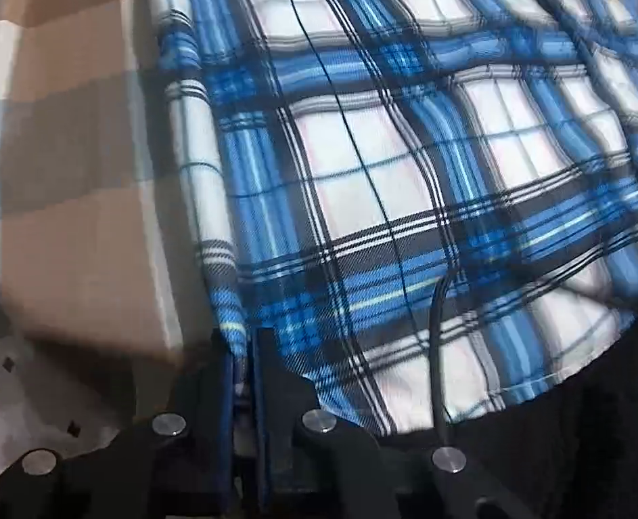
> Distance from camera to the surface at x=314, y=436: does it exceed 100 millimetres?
No.
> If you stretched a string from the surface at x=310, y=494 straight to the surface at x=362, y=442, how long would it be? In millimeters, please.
13
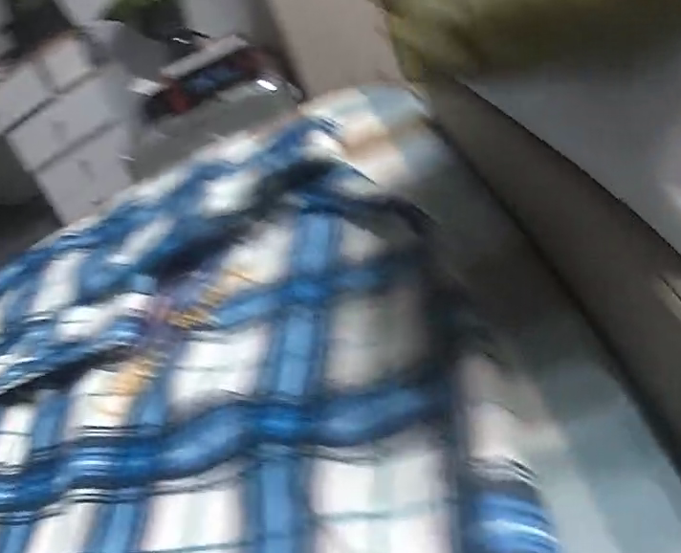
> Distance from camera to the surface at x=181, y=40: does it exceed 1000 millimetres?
Yes.
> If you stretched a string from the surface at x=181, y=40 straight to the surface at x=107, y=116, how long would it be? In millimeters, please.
385
